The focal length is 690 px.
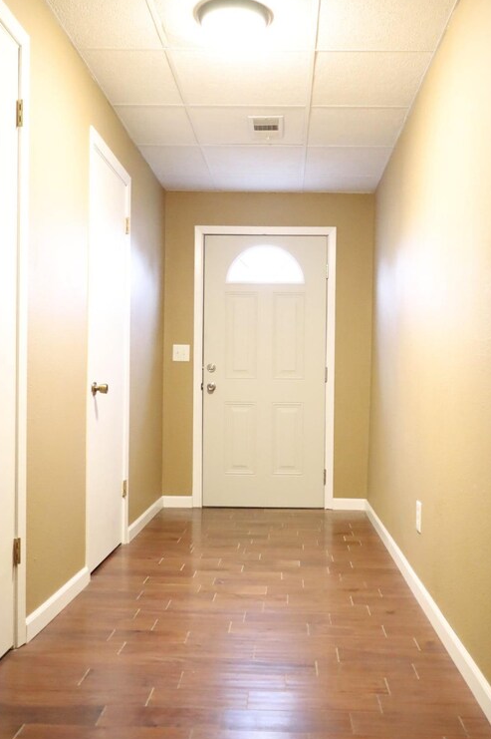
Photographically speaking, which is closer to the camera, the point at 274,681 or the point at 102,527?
the point at 274,681

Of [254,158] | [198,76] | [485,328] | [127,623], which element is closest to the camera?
[485,328]

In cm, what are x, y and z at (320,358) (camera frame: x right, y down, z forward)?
(58, -8, 534)

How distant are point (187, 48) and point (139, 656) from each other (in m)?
2.50

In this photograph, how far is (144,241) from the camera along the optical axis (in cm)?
462

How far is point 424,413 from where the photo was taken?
302 centimetres

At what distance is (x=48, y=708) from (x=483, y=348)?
1.69 m

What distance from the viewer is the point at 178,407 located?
535cm

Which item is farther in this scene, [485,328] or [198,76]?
[198,76]

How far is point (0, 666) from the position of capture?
2.28m

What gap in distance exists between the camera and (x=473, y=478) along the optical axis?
2.18 metres

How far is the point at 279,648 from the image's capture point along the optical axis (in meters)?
2.44

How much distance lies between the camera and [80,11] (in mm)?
2808

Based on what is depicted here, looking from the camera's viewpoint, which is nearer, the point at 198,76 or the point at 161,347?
the point at 198,76

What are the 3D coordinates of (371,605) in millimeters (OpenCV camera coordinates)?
(551, 1029, 2930)

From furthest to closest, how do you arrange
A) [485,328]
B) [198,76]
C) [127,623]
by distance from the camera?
[198,76] > [127,623] > [485,328]

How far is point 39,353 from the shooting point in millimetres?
2647

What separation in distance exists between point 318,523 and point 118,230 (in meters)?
2.38

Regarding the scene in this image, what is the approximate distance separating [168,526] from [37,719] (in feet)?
8.84

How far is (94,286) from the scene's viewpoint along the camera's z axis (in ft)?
11.0

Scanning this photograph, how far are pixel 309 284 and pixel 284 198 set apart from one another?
0.69 metres

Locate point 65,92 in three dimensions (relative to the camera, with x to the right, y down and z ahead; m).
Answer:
(-0.76, -1.16, 2.98)

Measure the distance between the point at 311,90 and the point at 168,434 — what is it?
2822 mm
